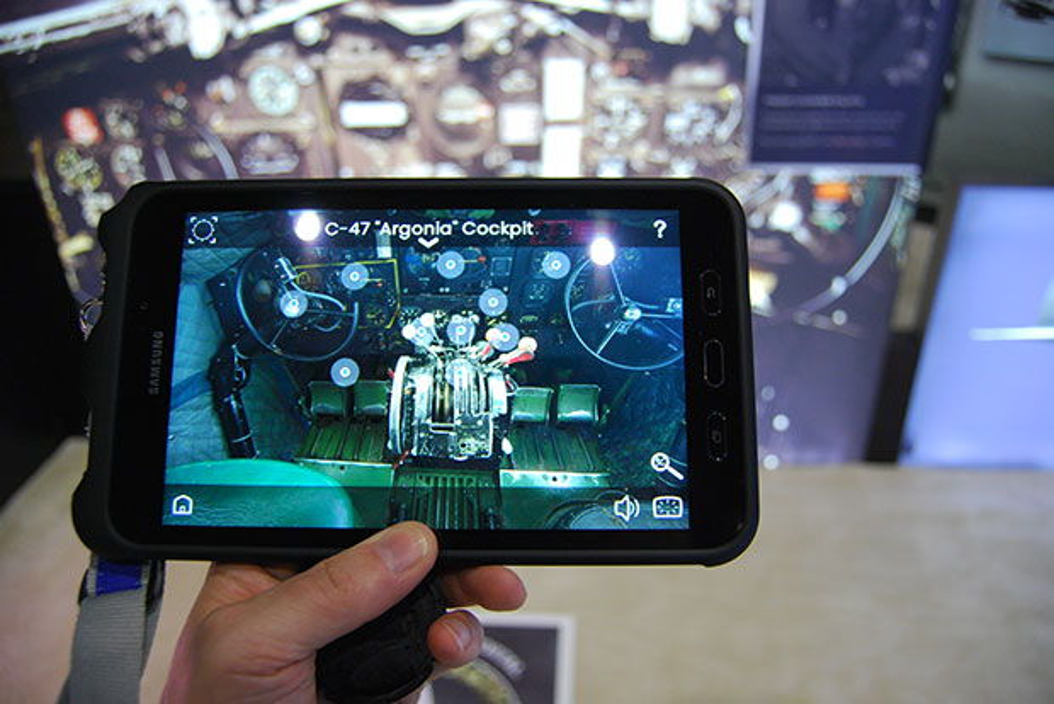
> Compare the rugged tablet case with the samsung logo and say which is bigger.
The rugged tablet case.
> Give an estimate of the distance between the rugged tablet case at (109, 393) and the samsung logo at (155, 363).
1.7 cm.
